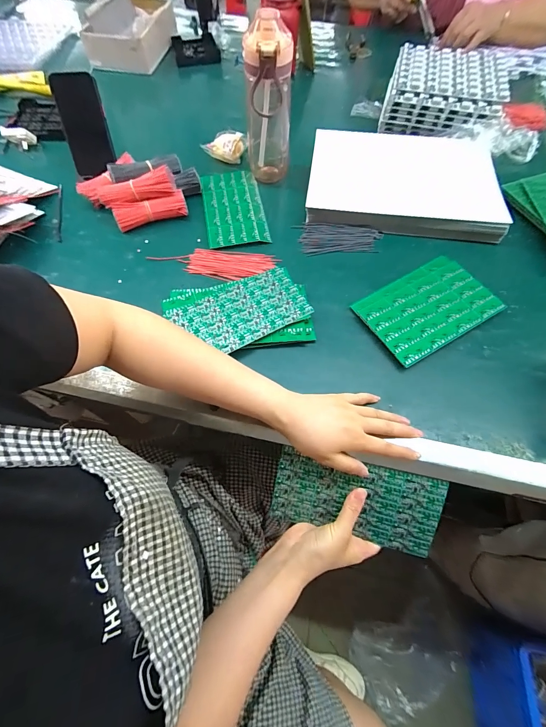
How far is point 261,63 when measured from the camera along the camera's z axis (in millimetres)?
441

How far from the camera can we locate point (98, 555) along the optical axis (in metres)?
0.192

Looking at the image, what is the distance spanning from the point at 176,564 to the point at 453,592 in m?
0.908

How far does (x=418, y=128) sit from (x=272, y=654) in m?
0.941

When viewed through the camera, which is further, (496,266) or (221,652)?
(496,266)

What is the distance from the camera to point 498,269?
19.89 inches

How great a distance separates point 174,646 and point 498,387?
1.465 feet

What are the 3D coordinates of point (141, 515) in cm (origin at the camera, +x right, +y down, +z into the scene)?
(-9.0, 10.5, 21.6)

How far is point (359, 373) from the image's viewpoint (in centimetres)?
42.5

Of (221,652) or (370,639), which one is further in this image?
(370,639)

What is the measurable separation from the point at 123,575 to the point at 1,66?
46.63 inches

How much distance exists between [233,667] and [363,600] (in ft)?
2.449

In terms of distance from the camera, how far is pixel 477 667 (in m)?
0.769

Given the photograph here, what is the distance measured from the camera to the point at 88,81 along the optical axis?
51.4 centimetres

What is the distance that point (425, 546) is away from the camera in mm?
372

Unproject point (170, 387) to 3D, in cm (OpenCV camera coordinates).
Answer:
(-10.7, 2.5, 33.0)

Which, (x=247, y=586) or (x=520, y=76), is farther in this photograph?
(x=520, y=76)

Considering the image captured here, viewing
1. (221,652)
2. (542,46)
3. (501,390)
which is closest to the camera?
(221,652)

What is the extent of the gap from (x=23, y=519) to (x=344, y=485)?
0.306 m

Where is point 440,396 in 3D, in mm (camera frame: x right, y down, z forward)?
(218, 43, 412)

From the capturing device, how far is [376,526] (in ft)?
1.240

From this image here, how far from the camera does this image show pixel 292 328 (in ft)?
1.453

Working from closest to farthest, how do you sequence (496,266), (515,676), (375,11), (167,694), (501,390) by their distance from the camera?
(167,694) < (501,390) < (496,266) < (515,676) < (375,11)
